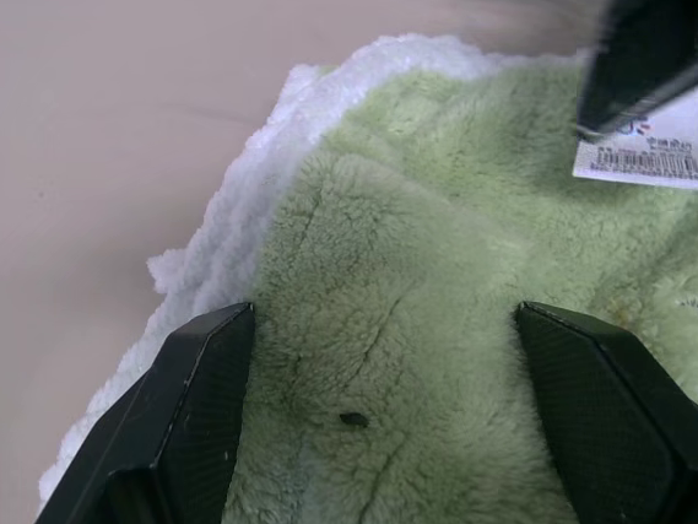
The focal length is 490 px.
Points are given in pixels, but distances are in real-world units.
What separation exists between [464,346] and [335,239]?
3.4cm

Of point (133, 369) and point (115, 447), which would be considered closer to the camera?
point (115, 447)

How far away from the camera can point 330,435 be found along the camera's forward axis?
0.281ft

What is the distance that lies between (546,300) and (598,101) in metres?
0.04

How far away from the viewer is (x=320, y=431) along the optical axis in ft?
0.28

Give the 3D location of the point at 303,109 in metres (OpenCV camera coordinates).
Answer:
(-0.011, -0.036, 0.115)

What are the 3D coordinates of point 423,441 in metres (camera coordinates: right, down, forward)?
(0.013, 0.032, 0.086)

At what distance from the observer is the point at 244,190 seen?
0.11m

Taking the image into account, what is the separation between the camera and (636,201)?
0.359 ft

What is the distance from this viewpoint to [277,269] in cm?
10.0

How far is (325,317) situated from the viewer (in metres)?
0.10

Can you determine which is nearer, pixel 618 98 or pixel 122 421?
pixel 122 421

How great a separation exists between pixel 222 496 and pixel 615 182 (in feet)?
0.34

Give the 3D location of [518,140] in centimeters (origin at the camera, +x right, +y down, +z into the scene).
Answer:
(3.9, -2.8, 11.2)

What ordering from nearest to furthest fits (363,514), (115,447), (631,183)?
(115,447), (363,514), (631,183)

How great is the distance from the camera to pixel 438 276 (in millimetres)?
99

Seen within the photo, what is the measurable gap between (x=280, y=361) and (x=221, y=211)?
0.04 m

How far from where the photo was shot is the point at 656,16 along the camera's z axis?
0.269 ft

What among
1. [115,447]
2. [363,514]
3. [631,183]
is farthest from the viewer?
[631,183]

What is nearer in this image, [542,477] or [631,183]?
[542,477]

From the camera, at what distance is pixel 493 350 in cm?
9.5

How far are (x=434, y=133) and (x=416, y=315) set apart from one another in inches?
1.82

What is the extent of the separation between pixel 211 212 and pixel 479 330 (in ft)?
0.21
